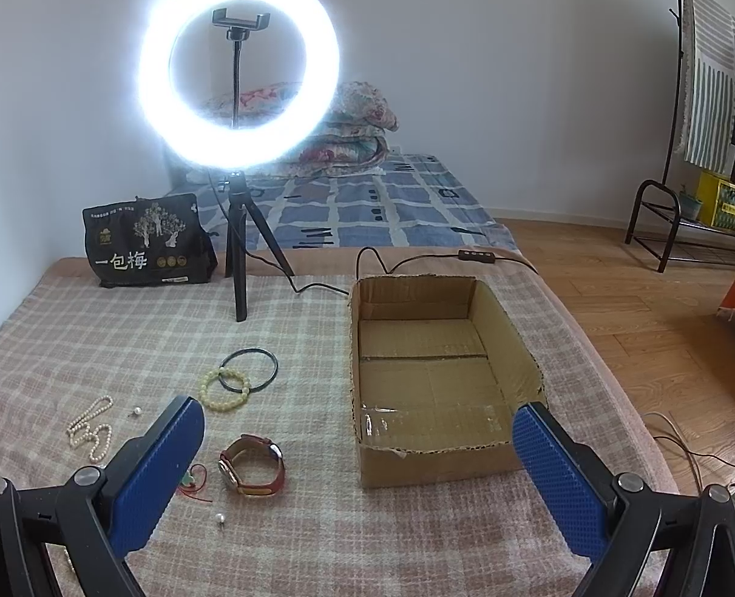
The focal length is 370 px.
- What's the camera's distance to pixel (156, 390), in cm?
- 37.7cm
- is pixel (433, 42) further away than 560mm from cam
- Yes
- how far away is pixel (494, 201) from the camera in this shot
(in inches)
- 70.9in
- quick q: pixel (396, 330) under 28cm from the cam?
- No
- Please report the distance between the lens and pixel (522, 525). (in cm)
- 25.6cm
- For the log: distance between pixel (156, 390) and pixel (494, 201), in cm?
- 178.9cm
